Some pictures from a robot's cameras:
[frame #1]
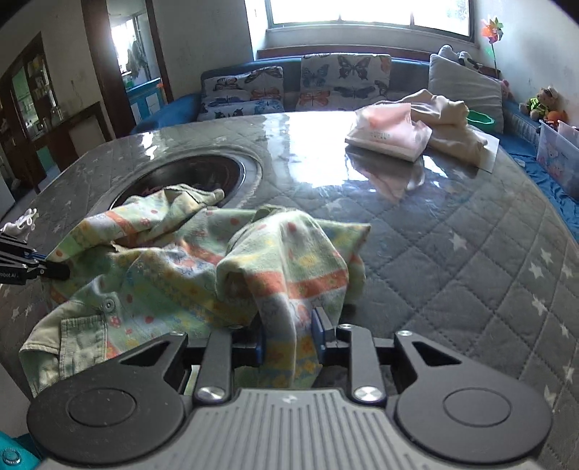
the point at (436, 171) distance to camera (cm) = 33.1
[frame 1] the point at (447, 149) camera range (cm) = 36.3
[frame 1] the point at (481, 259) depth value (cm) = 21.2
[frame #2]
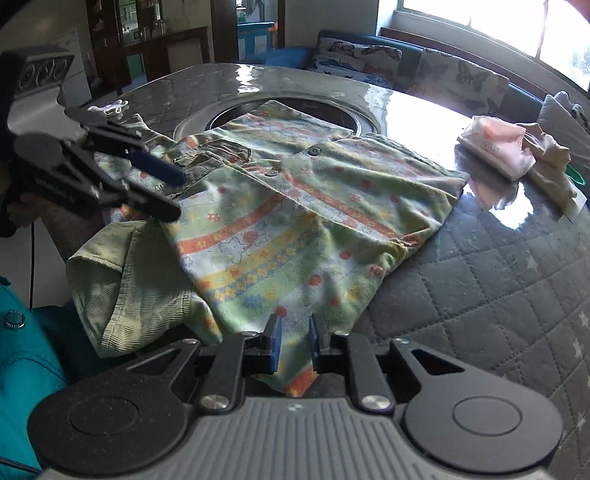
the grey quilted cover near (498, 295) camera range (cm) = 18.7
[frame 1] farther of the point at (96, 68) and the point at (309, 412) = point at (96, 68)
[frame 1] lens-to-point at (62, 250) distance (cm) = 20.3
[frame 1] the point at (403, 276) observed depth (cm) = 21.3
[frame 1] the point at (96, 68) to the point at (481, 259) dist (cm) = 310.9
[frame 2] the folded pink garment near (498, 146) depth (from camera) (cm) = 30.0
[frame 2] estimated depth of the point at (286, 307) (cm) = 17.5
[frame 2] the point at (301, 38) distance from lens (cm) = 169.4
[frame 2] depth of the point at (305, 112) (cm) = 41.5
